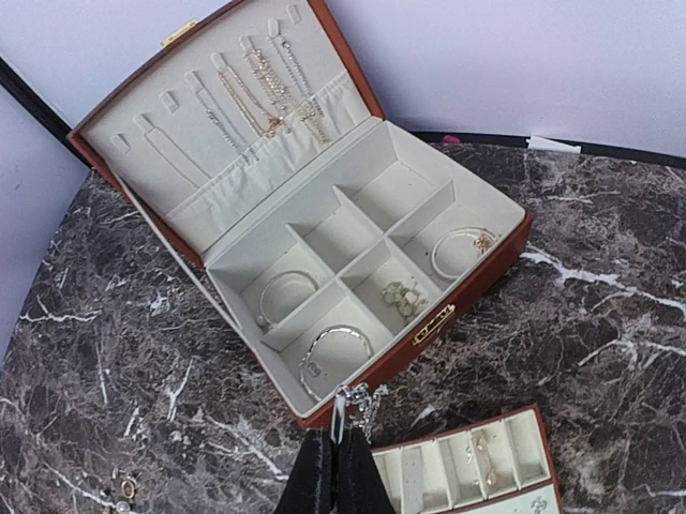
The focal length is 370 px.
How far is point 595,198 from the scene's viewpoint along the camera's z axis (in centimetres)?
29.5

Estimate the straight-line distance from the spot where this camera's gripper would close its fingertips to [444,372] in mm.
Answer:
206

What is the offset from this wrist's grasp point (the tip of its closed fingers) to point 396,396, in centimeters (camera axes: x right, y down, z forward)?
(5.0, 5.9, 18.5)

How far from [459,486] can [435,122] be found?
0.373 metres

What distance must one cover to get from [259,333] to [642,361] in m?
0.332

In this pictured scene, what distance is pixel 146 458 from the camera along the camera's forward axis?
0.314m

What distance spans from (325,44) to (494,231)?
230 millimetres

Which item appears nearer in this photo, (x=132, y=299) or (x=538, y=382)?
(x=538, y=382)

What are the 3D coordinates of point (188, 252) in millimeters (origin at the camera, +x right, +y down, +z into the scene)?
(-133, -5, 319)

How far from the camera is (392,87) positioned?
37.3 cm

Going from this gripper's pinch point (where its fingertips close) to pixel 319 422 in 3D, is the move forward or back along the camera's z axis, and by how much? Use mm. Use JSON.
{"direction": "forward", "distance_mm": 148}

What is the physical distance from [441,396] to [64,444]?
0.470m

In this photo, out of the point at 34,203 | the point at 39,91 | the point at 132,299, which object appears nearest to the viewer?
the point at 132,299

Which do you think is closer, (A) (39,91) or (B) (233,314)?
(B) (233,314)

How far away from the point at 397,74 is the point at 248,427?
381mm

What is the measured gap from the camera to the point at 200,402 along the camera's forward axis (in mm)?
328

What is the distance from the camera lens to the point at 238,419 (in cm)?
30.9

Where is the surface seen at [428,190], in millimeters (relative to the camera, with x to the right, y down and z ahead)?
(95, -68, 354)

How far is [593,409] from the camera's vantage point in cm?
21.9

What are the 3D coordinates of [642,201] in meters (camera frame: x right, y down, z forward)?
(0.310, -0.056, 0.275)

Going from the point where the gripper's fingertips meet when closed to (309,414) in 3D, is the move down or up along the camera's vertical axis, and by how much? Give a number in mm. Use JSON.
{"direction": "down", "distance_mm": 53}

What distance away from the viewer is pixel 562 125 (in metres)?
0.340

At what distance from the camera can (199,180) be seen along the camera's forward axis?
0.994 feet

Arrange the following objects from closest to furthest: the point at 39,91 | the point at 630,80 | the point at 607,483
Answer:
1. the point at 607,483
2. the point at 630,80
3. the point at 39,91

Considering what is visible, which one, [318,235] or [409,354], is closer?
[409,354]

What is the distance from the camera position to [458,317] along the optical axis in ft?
0.931

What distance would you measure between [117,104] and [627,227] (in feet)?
1.499
